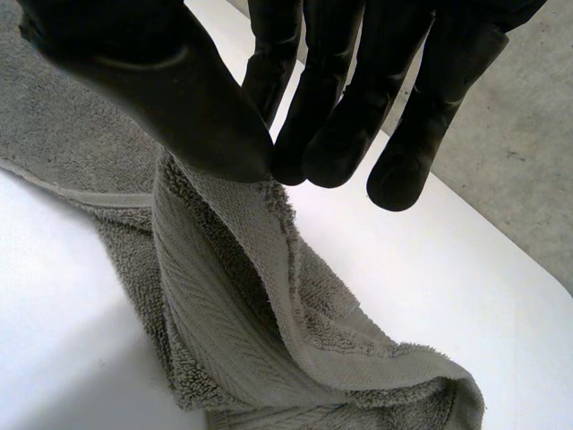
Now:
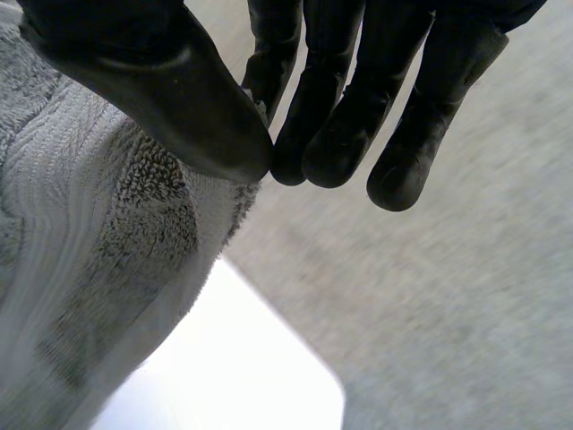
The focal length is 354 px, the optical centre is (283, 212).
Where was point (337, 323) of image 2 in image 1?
[562, 212]
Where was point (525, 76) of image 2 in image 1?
out of view
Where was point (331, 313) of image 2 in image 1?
[554, 199]
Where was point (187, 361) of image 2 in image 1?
[401, 242]
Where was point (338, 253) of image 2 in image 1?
[571, 113]
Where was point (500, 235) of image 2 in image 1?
out of view
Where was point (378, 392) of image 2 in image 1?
out of view
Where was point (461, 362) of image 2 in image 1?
out of view
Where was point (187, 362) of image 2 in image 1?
[401, 243]
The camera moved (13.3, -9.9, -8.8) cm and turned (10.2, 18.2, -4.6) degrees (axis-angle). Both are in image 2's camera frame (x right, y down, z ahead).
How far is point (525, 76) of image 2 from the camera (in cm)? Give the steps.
In image 1: out of view, so can't triangulate
Depth by eye ≈ 60.0 cm
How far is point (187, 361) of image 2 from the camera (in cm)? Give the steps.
In image 1: (401, 242)
Lens distortion: small
Without the rotation = (401, 242) rotated by (-10.2, -18.2, 4.6) degrees = (281, 309)
Parallax in x = 281 − 187 = 94 px
Pixels from centre = 281 − 283 = -2 px
Depth = (focal length × move right − pixels from centre × move ahead) / parallax = (354 × 13.3 − (-2) × (-8.8)) / 94 = (4708.2 − 17.6) / 94 = 4690.6 / 94 = 49.9 cm
